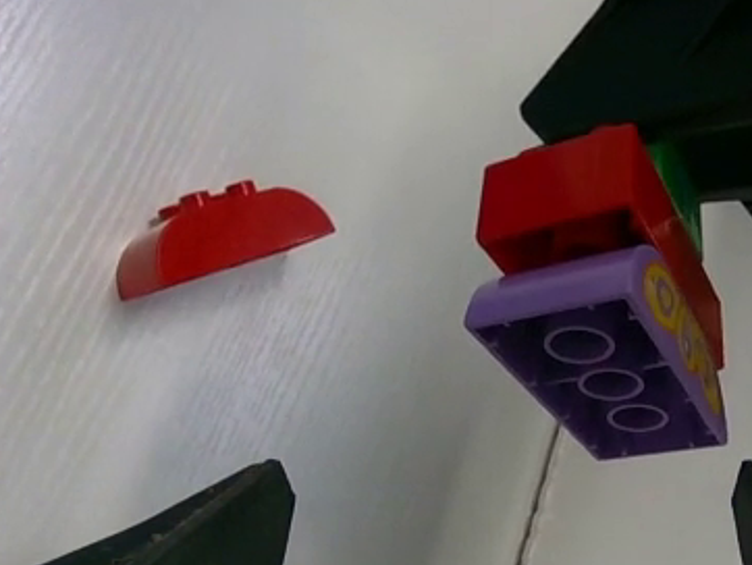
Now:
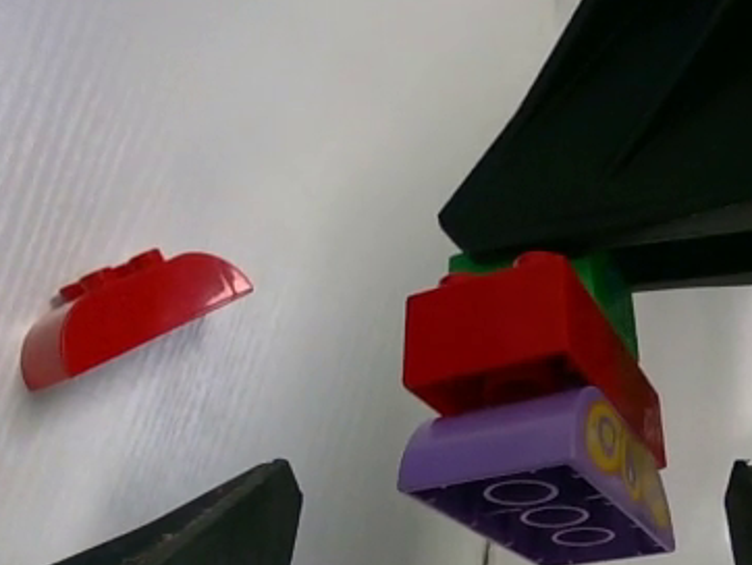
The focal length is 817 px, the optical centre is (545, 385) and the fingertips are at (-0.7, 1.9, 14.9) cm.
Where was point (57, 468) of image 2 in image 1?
[138, 375]
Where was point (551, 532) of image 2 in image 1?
[607, 408]
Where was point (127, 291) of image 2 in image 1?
[219, 215]
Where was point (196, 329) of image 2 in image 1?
[278, 264]
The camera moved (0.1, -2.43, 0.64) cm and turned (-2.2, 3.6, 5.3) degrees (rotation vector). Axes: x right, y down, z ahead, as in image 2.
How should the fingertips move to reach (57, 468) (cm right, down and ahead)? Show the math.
Match in image 1: (138, 375)
Lens distortion: small
Corrected for the turn = (138, 375) rotated by (2.2, -3.6, -5.3) degrees = (71, 384)
Parallax in y = 384 - 468 = -84 px
Pixels from centre = 384 - 385 = -1 px
Depth = (focal length * move down - pixels from centre * move ahead) / parallax = (817 * (-2.43) - (-1) * 0.64) / (-84) = (-1985.31 - (-0.64)) / (-84) = -1984.67 / (-84) = 23.6 cm
Right of the camera = (x - centre x) * depth / focal length = (57 - 545) * 23.6 / 817 = -14.1 cm
Down from the camera = (y - centre y) * depth / focal length = (468 - 385) * 23.6 / 817 = 2.4 cm
From the fingertips = (right, down, depth) - fingertips = (-14.1, 2.4, 23.6) - (-0.7, 1.9, 14.9) = (-13.4, 0.5, 8.7) cm
Would closing now pinch that exact spot? no
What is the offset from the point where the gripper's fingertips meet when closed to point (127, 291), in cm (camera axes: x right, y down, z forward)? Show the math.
Match in image 1: (219, 215)
Lens distortion: small
Corrected for the turn = (219, 215) rotated by (2.2, -3.6, -5.3) degrees = (138, 211)
Parallax in y = 211 - 291 = -80 px
Pixels from centre = 211 - 385 = -174 px
Depth = (focal length * move down - pixels from centre * move ahead) / parallax = (817 * (-2.43) - (-174) * 0.64) / (-80) = (-1985.31 - (-111.36)) / (-80) = -1873.95 / (-80) = 23.4 cm
Right of the camera = (x - centre x) * depth / focal length = (127 - 545) * 23.4 / 817 = -12.0 cm
Down from the camera = (y - centre y) * depth / focal length = (291 - 385) * 23.4 / 817 = -2.7 cm
From the fingertips = (right, down, depth) - fingertips = (-12.0, -2.7, 23.4) - (-0.7, 1.9, 14.9) = (-11.3, -4.6, 8.5) cm
Would closing now pinch that exact spot? no
